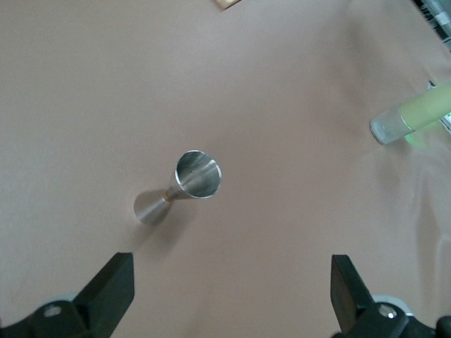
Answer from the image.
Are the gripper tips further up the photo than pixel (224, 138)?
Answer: no
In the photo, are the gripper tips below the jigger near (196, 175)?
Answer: yes
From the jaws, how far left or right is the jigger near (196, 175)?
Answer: left by 4.6 centimeters
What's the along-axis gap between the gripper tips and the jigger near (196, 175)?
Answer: around 16.0 centimeters
